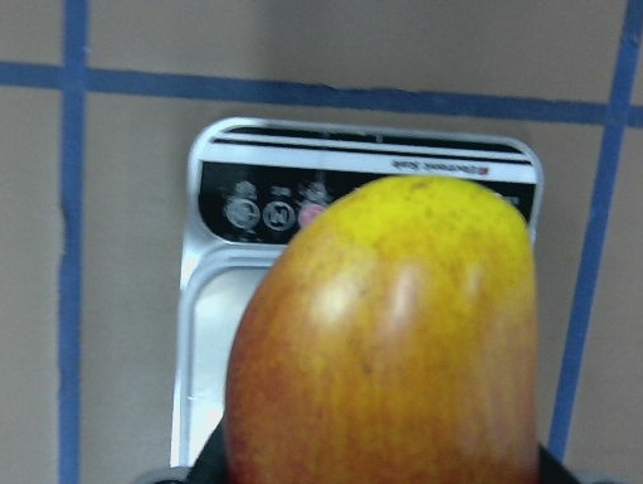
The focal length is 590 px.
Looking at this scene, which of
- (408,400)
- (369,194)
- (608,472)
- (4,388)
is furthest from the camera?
(608,472)

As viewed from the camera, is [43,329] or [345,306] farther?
[43,329]

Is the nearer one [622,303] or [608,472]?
[622,303]

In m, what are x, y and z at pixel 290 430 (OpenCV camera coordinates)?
(-0.006, 0.036, 0.113)

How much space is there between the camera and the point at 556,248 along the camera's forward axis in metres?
0.308

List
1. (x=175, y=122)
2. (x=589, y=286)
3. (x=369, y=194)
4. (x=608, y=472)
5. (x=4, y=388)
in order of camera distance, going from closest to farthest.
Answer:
(x=369, y=194) < (x=175, y=122) < (x=4, y=388) < (x=589, y=286) < (x=608, y=472)

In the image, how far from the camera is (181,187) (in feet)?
0.918

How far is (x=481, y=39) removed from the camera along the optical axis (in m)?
0.279

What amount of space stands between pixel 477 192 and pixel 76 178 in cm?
20.6

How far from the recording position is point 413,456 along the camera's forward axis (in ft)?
0.360

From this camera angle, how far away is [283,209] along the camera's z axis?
271mm

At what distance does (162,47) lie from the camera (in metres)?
0.264

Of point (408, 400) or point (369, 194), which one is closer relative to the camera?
point (408, 400)

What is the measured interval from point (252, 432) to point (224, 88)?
0.191 meters

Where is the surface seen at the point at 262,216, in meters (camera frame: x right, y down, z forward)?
(-0.027, -0.012, 0.270)

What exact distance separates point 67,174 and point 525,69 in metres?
0.223

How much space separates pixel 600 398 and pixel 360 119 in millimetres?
208

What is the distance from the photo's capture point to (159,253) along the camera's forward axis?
28.7 cm

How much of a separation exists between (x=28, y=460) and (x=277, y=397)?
0.834ft

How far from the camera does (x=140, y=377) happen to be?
11.86 inches

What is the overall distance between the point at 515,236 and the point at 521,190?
16.8 centimetres

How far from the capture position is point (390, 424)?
10.9cm

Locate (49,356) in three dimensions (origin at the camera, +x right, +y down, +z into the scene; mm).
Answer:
(-136, 57, 294)
